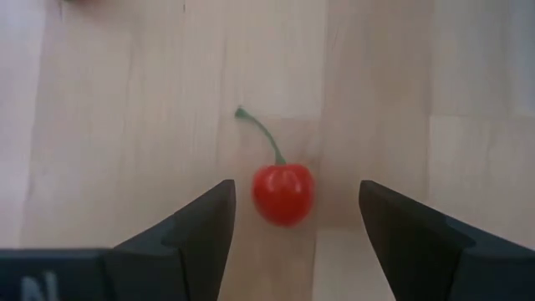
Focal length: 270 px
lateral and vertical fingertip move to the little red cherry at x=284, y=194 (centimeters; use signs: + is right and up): (-0.4, +0.2)
